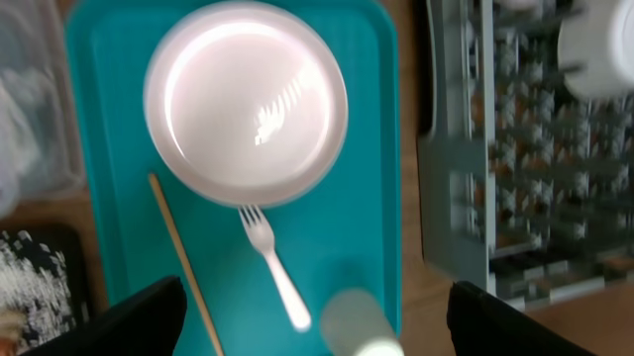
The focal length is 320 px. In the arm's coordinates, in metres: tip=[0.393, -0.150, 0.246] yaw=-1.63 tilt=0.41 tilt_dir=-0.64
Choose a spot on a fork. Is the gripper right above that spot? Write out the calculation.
Fork: at (256, 223)
Where the gripper would land: (262, 184)
Offset right in the image ≈ -0.007 m
Offset up in the image ≈ -0.041 m
Image right, in the arm's axes = (cos(yaw), sin(yaw)) = (cos(-1.63), sin(-1.63)) = (-0.059, -0.998)
Image up, in the arm's axes = (-sin(yaw), cos(yaw)) = (0.998, -0.059)
Move = offset right × image right + offset up × image up = -0.007 × (-0.059, -0.998) + (-0.041) × (0.998, -0.059) = (-0.041, 0.009) m
Target = tip + move = (0.393, -0.150) + (-0.041, 0.009) = (0.352, -0.141) m
Distance to move = √((-0.041)² + 0.009²) = 0.042 m
Lined up (within 0.02 m)? 0.042 ≥ 0.02, so no
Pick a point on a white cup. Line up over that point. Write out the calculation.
White cup: at (358, 332)
Where the gripper would land: (262, 184)
Offset right in the image ≈ 0.088 m
Offset up in the image ≈ -0.143 m
Image right, in the arm's axes = (cos(yaw), sin(yaw)) = (cos(-1.63), sin(-1.63)) = (-0.059, -0.998)
Image up, in the arm's axes = (-sin(yaw), cos(yaw)) = (0.998, -0.059)
Move = offset right × image right + offset up × image up = 0.088 × (-0.059, -0.998) + (-0.143) × (0.998, -0.059) = (-0.148, -0.079) m
Target = tip + move = (0.393, -0.150) + (-0.148, -0.079) = (0.245, -0.229) m
Distance to move = √((-0.148)² + (-0.079)²) = 0.168 m
Lined up before the move (within 0.02 m)? 0.168 ≥ 0.02, so no
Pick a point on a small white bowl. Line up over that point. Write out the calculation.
Small white bowl: at (245, 98)
Where the gripper would land: (262, 184)
Offset right in the image ≈ -0.016 m
Offset up in the image ≈ 0.085 m
Image right, in the arm's axes = (cos(yaw), sin(yaw)) = (cos(-1.63), sin(-1.63)) = (-0.059, -0.998)
Image up, in the arm's axes = (-sin(yaw), cos(yaw)) = (0.998, -0.059)
Move = offset right × image right + offset up × image up = -0.016 × (-0.059, -0.998) + 0.085 × (0.998, -0.059) = (0.086, 0.011) m
Target = tip + move = (0.393, -0.150) + (0.086, 0.011) = (0.479, -0.139) m
Distance to move = √(0.086² + 0.011²) = 0.087 m
Lined up before the move (within 0.02 m)? 0.087 ≥ 0.02, so no
